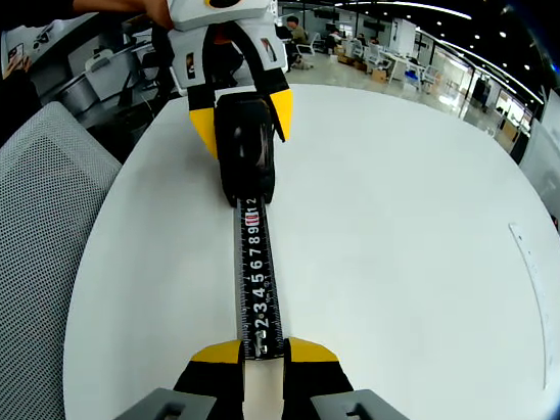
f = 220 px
the blade @ (254,270) to point (187,154) straight line: 182 mm
point (426,198) to point (296,127) straight line: 191 mm
point (254,364) to point (88,189) straight line: 286 mm
point (331,117) to point (298,90) straight line: 156 mm
farther item, point (426,198) vs the blade @ (254,270): Point (426,198)
more remote of point (298,90) and point (88,189): Point (298,90)
